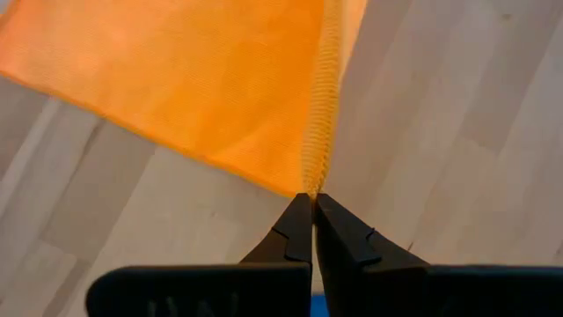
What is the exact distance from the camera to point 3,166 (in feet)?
0.735

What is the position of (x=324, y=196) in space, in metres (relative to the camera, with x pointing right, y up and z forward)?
(0.014, -0.012, 0.101)

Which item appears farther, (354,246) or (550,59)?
(550,59)

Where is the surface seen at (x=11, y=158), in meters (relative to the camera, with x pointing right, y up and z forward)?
(-0.217, 0.003, 0.225)

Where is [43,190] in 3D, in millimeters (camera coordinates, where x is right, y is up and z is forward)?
(-193, -23, 227)

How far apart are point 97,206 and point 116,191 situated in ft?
0.063

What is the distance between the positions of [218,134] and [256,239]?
95 millimetres

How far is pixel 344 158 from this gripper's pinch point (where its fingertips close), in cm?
15.6

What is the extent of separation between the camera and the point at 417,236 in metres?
0.261

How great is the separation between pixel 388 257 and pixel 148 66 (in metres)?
0.246

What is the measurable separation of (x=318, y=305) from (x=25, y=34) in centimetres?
32.9

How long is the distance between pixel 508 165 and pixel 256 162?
9.70 inches

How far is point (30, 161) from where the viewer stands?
8.92 inches

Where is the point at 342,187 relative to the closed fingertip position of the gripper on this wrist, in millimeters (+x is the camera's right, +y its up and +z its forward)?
(42, -4, 146)

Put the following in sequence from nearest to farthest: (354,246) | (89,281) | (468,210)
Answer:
(354,246)
(89,281)
(468,210)

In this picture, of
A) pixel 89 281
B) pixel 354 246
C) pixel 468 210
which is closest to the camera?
pixel 354 246

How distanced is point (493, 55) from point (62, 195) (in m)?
0.415

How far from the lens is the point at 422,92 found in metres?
0.270

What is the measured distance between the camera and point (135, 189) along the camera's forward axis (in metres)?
0.235

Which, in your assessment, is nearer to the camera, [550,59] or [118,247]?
[118,247]

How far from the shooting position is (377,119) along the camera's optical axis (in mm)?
263

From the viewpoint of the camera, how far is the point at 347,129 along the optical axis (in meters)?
0.259

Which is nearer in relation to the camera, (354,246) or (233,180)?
(354,246)

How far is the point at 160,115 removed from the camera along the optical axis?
23.9cm

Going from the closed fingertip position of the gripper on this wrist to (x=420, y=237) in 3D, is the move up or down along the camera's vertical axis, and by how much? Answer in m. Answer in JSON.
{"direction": "down", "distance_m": 0.051}

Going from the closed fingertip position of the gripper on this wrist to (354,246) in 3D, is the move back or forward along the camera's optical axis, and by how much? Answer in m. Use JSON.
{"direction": "back", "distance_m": 0.043}

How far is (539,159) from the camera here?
28.1 centimetres
